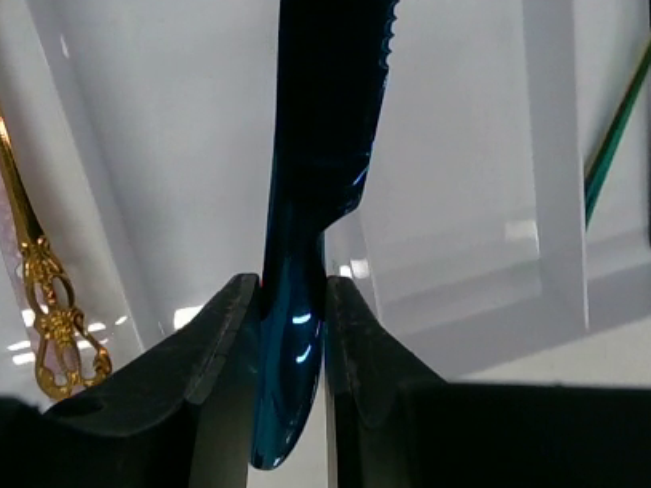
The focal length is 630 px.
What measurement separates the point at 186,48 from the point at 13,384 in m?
0.141

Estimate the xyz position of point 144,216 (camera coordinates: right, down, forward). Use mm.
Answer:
(-63, -10, 217)

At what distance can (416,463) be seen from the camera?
0.033 meters

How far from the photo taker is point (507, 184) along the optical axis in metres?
0.249

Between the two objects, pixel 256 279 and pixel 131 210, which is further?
pixel 131 210

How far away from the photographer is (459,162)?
0.240m

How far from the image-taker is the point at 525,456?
1.29 inches

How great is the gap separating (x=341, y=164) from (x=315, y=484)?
0.694 ft

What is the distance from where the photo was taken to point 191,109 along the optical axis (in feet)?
0.683

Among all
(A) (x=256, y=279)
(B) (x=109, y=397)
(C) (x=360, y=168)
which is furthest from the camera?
(A) (x=256, y=279)

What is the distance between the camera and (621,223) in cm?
26.8

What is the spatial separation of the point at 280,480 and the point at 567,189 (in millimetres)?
175

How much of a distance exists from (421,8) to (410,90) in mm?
28

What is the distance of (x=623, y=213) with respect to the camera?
0.872ft

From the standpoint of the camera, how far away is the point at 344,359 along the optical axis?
0.303 feet

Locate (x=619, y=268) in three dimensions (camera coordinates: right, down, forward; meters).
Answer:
(0.130, 0.010, 0.278)

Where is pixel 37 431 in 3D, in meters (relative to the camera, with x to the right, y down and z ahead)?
(-0.018, 0.012, 0.038)

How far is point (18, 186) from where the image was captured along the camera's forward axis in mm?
194

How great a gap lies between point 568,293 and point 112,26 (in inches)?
7.74

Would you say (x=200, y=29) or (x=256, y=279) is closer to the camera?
(x=256, y=279)

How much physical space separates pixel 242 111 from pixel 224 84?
0.011 metres

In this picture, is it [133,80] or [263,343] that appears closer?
[263,343]

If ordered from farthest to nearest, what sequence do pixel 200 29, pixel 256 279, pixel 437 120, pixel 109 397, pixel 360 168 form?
pixel 437 120 > pixel 200 29 > pixel 256 279 > pixel 360 168 > pixel 109 397
